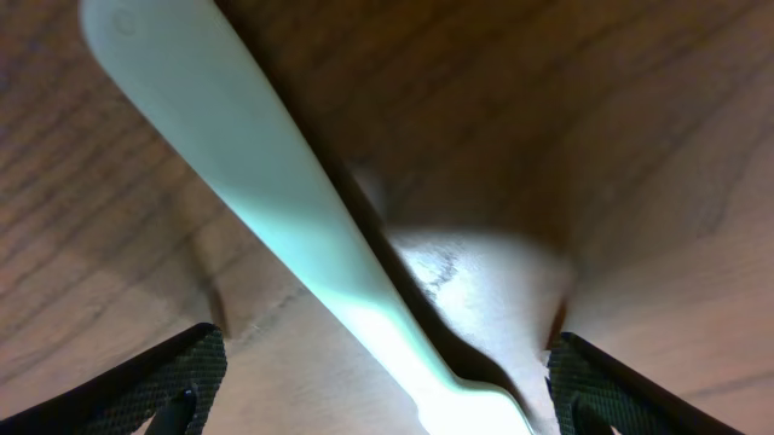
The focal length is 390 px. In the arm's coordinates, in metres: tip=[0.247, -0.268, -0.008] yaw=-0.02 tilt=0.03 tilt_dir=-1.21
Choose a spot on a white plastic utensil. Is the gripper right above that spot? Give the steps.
White plastic utensil: at (171, 52)
Going straight down, the gripper lands at: (382, 359)
Error right in the image: about -0.035 m
Error up in the image: about 0.068 m
Image right, in the arm's axes = (cos(yaw), sin(yaw)) = (cos(-0.02), sin(-0.02)) = (1.000, -0.020)
Image up, in the arm's axes = (-sin(yaw), cos(yaw)) = (0.020, 1.000)
Move = error right * image right + error up * image up = -0.035 * (1.000, -0.020) + 0.068 * (0.020, 1.000) = (-0.034, 0.069) m
New position = tip + move = (0.247, -0.268) + (-0.034, 0.069) = (0.213, -0.199) m
Distance to move = sqrt((-0.034)^2 + 0.069^2) = 0.077 m
Lined up (within 0.02 m)? 0.077 >= 0.02, so no
